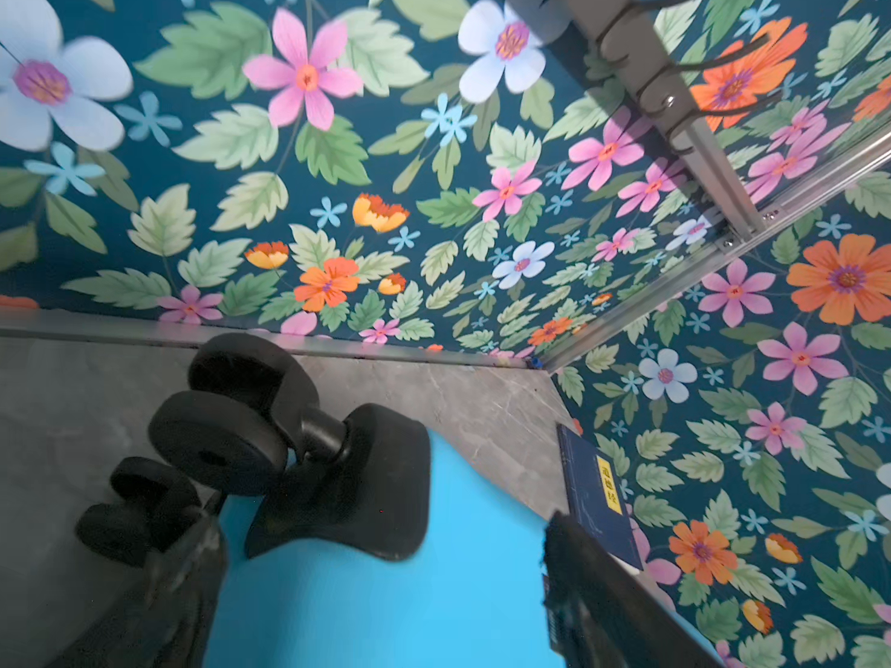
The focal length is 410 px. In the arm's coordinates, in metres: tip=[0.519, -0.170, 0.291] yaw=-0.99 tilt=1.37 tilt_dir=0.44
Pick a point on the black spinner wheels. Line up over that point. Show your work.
Black spinner wheels: pixel (236, 427)
Spot straight below the gripper: (281, 608)
Offset right in the image ≈ -0.027 m
Offset up in the image ≈ 0.052 m
Image right, in the arm's axes = (cos(yaw), sin(yaw)) = (cos(-0.99), sin(-0.99)) = (0.549, -0.836)
Image up, in the arm's axes = (-sin(yaw), cos(yaw)) = (0.836, 0.549)
Move = offset right * image right + offset up * image up = -0.027 * (0.549, -0.836) + 0.052 * (0.836, 0.549) = (0.029, 0.051) m
New position = tip + move = (0.519, -0.170) + (0.029, 0.051) = (0.548, -0.119) m
Distance to move = sqrt(0.029^2 + 0.051^2) = 0.059 m
Lined up before moving (within 0.02 m)? 0.059 >= 0.02, so no
